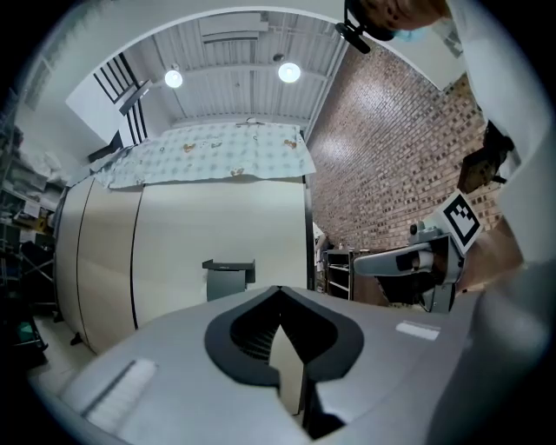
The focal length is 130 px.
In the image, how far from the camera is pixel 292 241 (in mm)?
543

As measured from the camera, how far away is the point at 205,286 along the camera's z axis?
0.465 metres

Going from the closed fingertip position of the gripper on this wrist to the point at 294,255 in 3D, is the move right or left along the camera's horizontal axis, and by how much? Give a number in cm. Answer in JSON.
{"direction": "right", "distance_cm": 6.3}

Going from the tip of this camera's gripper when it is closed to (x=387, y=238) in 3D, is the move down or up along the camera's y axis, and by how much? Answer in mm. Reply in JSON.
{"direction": "down", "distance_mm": 180}

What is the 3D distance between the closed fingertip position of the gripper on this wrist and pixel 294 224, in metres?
0.457

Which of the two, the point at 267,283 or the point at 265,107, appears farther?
the point at 265,107

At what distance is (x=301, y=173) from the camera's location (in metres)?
0.586

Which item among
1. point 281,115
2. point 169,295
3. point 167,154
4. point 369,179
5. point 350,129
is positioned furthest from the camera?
point 281,115

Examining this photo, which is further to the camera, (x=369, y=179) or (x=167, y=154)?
(x=369, y=179)

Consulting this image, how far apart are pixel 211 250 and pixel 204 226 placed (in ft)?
0.364

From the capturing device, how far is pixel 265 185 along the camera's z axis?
0.592 metres

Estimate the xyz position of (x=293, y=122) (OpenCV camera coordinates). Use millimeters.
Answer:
(582, -3564, 4012)

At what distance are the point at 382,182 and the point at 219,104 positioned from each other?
4.683m

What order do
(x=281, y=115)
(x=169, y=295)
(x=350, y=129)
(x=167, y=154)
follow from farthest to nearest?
(x=281, y=115), (x=350, y=129), (x=167, y=154), (x=169, y=295)

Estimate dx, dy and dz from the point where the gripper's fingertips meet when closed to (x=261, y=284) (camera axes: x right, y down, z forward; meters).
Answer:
(-0.071, 0.199, 0.380)

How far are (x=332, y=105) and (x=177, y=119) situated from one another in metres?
4.861

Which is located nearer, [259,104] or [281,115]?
[259,104]

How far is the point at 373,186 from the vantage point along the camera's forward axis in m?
1.737

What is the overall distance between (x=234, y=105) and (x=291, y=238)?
15.449 feet

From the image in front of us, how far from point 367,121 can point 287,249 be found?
267.3cm

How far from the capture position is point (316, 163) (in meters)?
3.824

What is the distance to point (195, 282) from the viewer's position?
46.6 centimetres

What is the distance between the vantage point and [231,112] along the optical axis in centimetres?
340.2

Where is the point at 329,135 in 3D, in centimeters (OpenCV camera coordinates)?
(140.7, -230.9, 298.8)

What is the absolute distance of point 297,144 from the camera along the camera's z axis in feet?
2.095

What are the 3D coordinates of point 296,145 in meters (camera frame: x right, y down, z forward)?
(0.106, -0.407, 0.640)

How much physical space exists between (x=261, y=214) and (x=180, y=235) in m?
0.379
